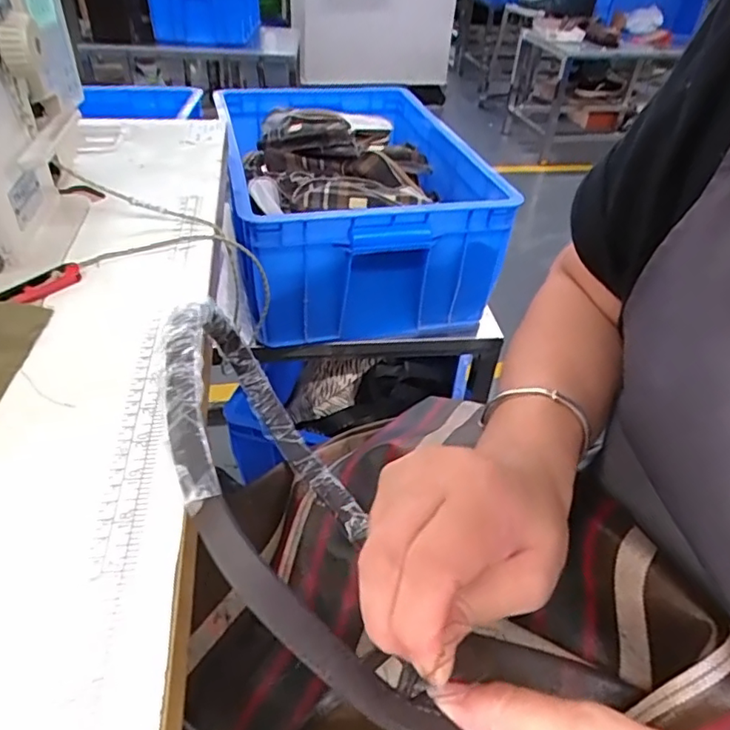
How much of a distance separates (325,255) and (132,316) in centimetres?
30.0

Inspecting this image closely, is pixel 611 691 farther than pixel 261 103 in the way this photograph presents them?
No

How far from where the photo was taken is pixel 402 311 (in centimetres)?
78.7

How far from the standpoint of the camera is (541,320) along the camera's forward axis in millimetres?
384

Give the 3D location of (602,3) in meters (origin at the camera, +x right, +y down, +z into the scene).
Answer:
(0.881, -1.342, 2.133)

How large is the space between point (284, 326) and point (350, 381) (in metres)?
0.176

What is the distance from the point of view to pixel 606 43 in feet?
7.106

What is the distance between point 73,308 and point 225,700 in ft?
0.904

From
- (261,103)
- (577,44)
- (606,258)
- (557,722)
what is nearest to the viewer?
(557,722)

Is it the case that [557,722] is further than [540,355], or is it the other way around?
[540,355]

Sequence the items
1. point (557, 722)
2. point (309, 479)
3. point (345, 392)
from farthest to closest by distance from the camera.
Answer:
point (345, 392) > point (309, 479) > point (557, 722)

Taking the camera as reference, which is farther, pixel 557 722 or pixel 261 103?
pixel 261 103

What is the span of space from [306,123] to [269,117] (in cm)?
11.9

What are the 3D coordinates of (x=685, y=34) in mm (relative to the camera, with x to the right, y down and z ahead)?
(1268, -1309, 2276)

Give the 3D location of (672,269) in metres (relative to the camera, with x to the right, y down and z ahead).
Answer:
(0.146, -0.045, 0.272)

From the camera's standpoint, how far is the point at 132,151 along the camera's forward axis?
593 mm

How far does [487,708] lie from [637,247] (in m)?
0.237

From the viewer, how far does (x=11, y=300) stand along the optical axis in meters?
0.390

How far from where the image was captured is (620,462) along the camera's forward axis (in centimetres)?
34.6

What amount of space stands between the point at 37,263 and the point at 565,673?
44.3 cm

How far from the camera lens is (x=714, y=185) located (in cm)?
24.7

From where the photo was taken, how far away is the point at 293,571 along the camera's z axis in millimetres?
385

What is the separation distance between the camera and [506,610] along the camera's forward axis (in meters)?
0.223
